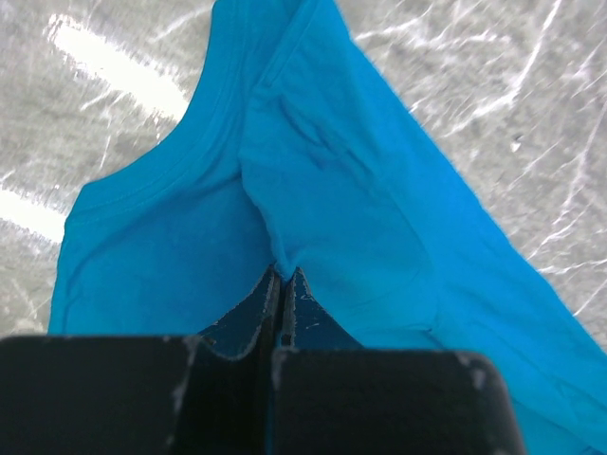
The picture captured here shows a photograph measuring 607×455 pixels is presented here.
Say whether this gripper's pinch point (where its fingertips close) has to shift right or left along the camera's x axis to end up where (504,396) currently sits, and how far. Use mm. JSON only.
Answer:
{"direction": "right", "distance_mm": 23}

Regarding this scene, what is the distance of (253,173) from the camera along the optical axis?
0.238 metres

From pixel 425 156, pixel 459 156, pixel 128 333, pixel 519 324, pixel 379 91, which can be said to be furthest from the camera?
pixel 519 324

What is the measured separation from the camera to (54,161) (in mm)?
205

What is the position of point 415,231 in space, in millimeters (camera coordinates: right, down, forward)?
(86, 1, 281)

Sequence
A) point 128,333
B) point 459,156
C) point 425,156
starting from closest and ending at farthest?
point 128,333 → point 425,156 → point 459,156

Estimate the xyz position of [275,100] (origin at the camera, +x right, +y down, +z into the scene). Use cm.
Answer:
(-1.7, -8.2, 23.4)

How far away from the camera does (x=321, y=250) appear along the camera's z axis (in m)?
0.260

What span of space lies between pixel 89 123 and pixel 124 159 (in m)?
0.026

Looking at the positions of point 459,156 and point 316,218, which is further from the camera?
point 459,156

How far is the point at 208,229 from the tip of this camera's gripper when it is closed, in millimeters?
107

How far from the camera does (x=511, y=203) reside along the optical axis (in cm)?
33.2

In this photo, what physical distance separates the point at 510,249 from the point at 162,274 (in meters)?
0.290

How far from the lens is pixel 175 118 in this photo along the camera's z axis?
22.3 cm

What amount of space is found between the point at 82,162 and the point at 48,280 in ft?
0.237

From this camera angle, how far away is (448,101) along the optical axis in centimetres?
28.8

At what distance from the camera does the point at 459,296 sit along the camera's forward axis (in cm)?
31.2

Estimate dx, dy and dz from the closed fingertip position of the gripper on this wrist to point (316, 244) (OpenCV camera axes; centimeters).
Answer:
(1.6, -0.8, 11.0)

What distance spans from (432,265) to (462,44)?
0.568 feet

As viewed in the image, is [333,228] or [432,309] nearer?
[333,228]

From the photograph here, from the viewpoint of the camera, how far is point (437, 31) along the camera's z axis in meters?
0.274

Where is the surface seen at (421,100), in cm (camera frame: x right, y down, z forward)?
(9.1, -9.8, 28.0)

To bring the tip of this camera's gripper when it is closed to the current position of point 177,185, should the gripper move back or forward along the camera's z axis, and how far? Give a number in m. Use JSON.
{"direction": "forward", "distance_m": 0.070}

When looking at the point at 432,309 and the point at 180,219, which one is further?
the point at 432,309

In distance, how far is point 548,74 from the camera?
31.9cm

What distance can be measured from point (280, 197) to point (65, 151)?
127 millimetres

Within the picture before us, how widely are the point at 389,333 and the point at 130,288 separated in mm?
191
